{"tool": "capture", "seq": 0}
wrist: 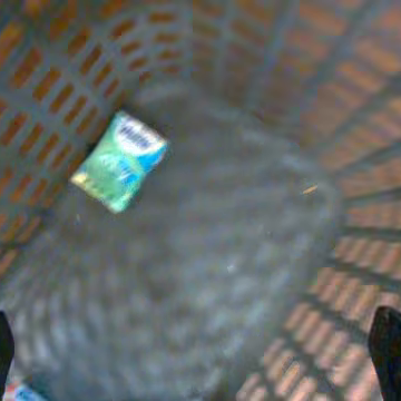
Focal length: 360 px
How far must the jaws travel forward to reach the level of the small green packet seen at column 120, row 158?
22.1 centimeters
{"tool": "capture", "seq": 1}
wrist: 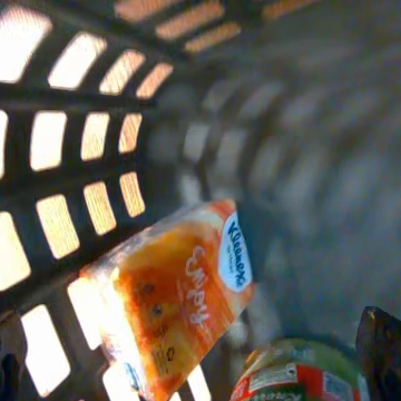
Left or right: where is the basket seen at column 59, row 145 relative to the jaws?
left
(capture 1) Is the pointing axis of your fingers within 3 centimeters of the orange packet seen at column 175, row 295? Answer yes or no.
yes
